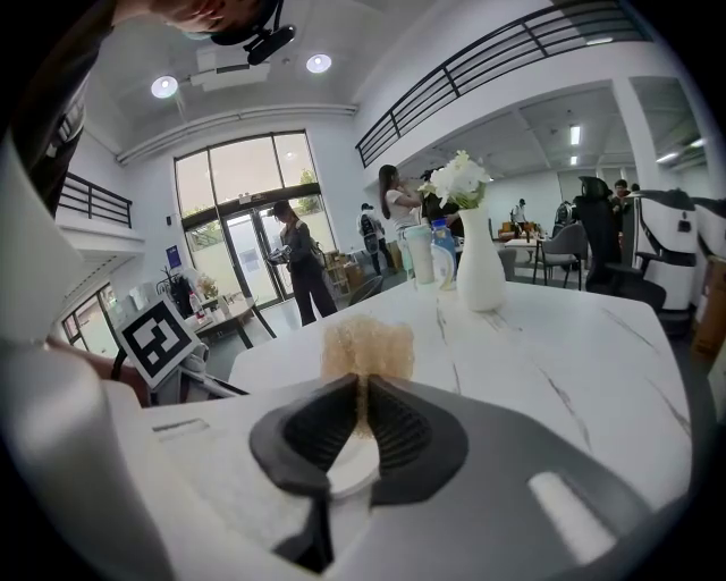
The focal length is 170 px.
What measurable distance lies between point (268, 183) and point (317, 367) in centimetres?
471.9

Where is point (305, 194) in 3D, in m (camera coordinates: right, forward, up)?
(-1.461, 3.876, 2.380)

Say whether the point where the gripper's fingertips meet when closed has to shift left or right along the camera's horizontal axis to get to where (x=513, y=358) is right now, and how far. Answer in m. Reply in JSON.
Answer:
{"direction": "right", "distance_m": 0.216}

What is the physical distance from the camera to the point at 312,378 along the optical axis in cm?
26.3

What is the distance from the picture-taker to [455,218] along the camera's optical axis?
1.62 meters

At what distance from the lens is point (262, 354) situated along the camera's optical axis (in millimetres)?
370

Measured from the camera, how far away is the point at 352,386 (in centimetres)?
9.9

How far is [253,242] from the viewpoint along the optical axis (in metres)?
3.56

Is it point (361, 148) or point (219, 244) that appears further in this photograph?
point (361, 148)

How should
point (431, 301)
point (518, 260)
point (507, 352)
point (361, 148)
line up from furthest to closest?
point (361, 148) → point (518, 260) → point (431, 301) → point (507, 352)

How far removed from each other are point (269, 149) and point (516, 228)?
292.93 inches

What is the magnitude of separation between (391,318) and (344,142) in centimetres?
537.9

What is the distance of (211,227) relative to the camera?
119.31 inches

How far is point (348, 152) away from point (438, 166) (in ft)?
7.96

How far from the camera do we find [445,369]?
213 mm

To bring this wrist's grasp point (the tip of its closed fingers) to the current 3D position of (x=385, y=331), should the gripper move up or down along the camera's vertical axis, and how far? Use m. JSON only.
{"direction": "up", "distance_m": 0.021}

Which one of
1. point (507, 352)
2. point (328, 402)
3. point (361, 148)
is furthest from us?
point (361, 148)

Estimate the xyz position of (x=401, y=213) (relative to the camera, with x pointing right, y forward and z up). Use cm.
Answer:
(35.4, 152.2, 70.9)

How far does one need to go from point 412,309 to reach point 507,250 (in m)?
0.54

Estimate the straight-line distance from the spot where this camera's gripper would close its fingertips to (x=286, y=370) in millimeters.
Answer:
261

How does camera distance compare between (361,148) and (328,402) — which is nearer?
(328,402)

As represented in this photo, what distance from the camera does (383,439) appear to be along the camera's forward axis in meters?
0.08

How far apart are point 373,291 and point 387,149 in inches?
156.13

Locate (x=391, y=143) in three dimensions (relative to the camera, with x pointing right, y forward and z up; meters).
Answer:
(0.642, 3.155, 3.292)

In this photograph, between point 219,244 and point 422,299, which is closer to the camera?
point 422,299

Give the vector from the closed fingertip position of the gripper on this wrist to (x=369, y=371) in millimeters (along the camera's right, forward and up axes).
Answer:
(11, 4, -4)

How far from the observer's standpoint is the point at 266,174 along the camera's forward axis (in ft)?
11.09
